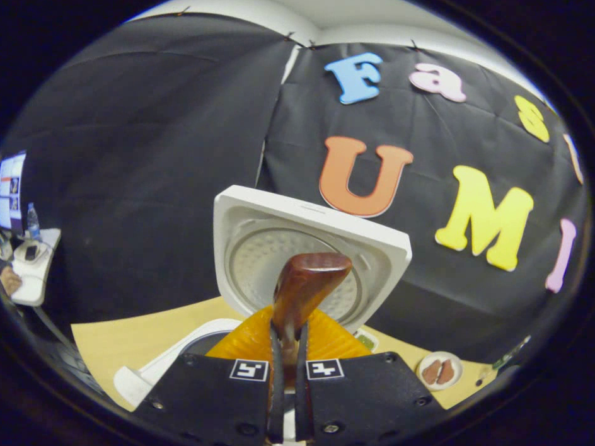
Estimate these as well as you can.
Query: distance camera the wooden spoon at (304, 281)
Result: ~0.084 metres.
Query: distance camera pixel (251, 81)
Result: ~0.640 metres.
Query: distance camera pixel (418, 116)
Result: ~0.489 metres.
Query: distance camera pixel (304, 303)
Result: ~0.092 metres.
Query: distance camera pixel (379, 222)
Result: ~0.620 metres.
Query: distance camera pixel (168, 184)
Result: ~0.725 metres.
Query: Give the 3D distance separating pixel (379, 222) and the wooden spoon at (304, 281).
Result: ~0.598 metres.
